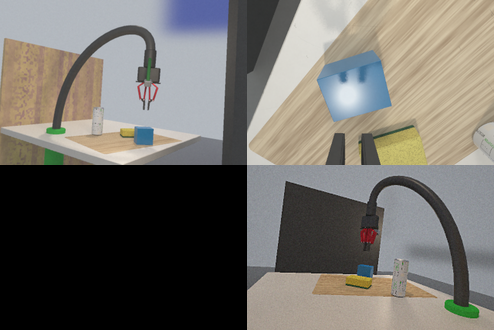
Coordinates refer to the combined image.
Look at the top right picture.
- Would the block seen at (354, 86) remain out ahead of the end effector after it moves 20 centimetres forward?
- No.
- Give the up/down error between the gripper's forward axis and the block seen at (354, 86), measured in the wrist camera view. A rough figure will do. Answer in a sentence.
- Jog 2 centimetres up.
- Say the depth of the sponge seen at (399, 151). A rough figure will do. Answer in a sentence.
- The depth is 27 centimetres.
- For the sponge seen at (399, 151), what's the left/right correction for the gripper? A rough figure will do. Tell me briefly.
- Best guess: 7 centimetres right.
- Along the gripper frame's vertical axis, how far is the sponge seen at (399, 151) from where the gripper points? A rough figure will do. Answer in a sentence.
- I'd say 9 centimetres down.
